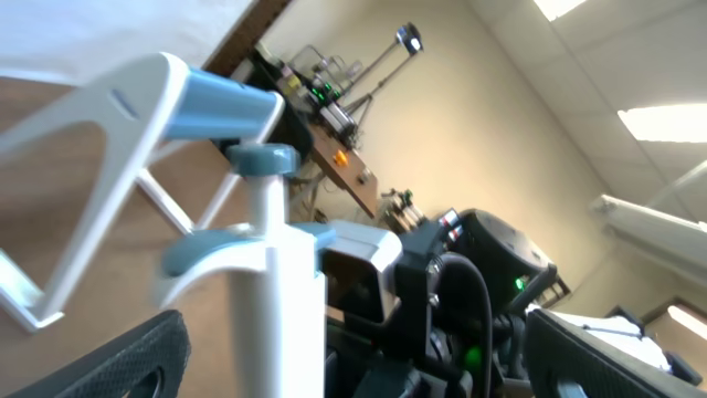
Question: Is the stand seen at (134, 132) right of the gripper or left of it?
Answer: From what I can see, left.

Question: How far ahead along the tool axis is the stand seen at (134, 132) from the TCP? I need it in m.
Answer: Looks like 0.203 m.

